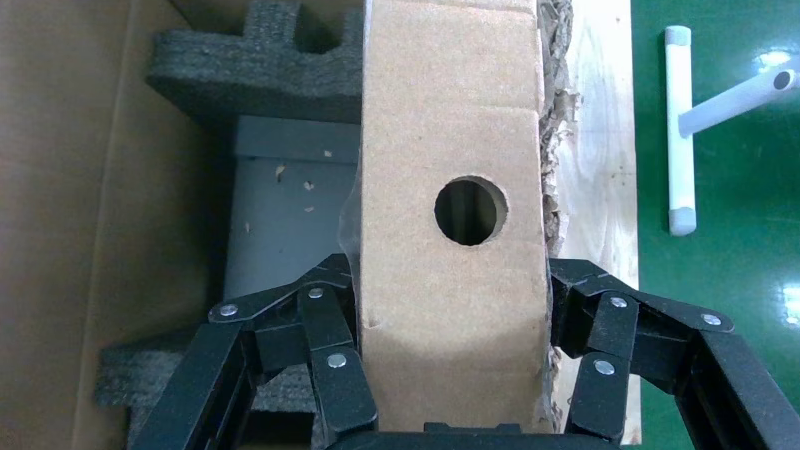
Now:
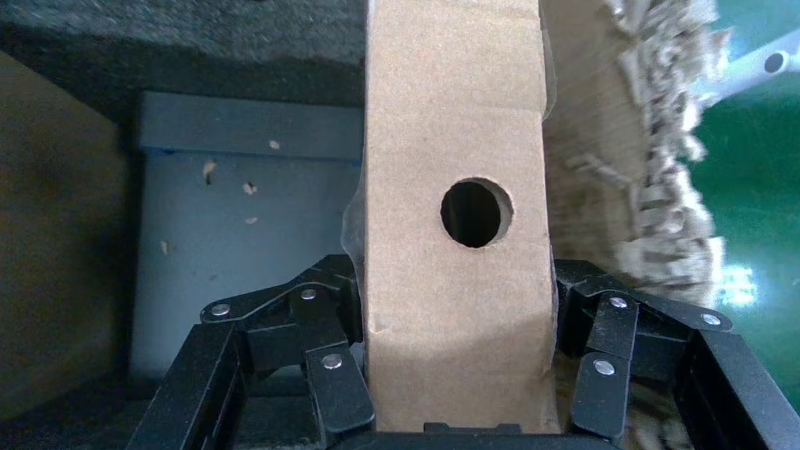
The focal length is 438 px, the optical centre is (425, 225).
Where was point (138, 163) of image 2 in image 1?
[232, 166]
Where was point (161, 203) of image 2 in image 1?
[246, 195]
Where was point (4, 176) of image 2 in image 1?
[156, 173]
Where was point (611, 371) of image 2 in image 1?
on the gripper
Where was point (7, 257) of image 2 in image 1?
[155, 227]
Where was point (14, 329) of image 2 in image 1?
[157, 275]
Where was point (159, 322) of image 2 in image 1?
[241, 282]
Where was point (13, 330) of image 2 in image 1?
[156, 275]
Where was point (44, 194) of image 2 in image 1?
[175, 186]
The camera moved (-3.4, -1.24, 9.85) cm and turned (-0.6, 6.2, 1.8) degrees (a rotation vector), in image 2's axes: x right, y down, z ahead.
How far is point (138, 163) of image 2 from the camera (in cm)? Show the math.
Same point in image 1: (232, 166)
Lens distortion: small
Without the rotation = (232, 166) rotated by (0.6, -6.2, -1.8) degrees = (170, 165)
Disparity in x = 170 - 138 = 32 px
Pixels from centre = 170 - 425 = -255 px
Depth = (focal length · move right - pixels from centre · move ahead) / disparity = (438 · (-3.4) - (-255) · 9.85) / 32 = (-1489.2 - (-2511.75)) / 32 = 1022.55 / 32 = 32.0 cm
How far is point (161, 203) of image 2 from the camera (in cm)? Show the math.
Same point in image 1: (246, 195)
Lens distortion: small
Without the rotation = (246, 195) rotated by (0.6, -6.2, -1.8) degrees = (187, 195)
Disparity in x = 187 - 161 = 26 px
Pixels from centre = 187 - 425 = -238 px
Depth = (focal length · move right - pixels from centre · move ahead) / disparity = (438 · (-3.4) - (-238) · 9.85) / 26 = (-1489.2 - (-2344.3)) / 26 = 855.1 / 26 = 32.9 cm
